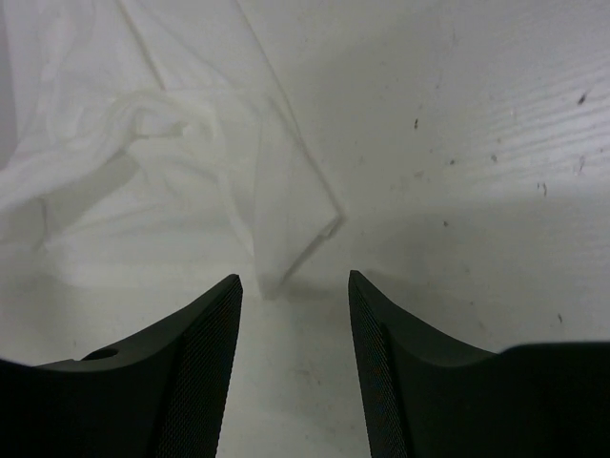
Input: Is the point at [282, 404] or is the point at [414, 218] the farther one from the camera?
Output: The point at [282, 404].
Input: Tell me the distance between the camera and the point at [128, 109].
Output: 23.9 centimetres.
Input: In terms of distance from the camera, by what margin does the point at [238, 250] exceed the point at [476, 15]?
Output: 6.7 centimetres.
Input: Work out how far the point at [468, 296] is from the camera's viewpoint.
Output: 14.0 centimetres.
